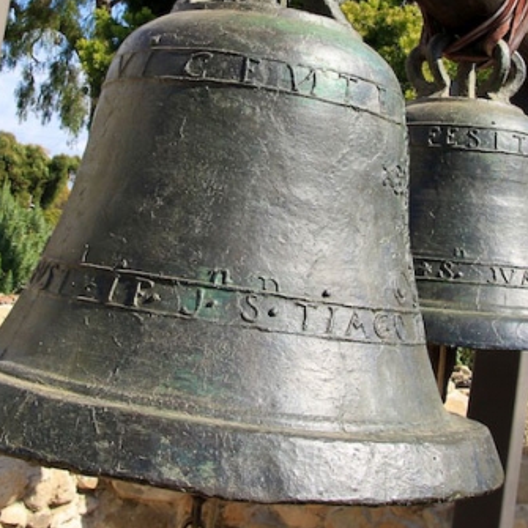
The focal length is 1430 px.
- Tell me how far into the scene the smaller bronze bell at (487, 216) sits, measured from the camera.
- 7.8 ft
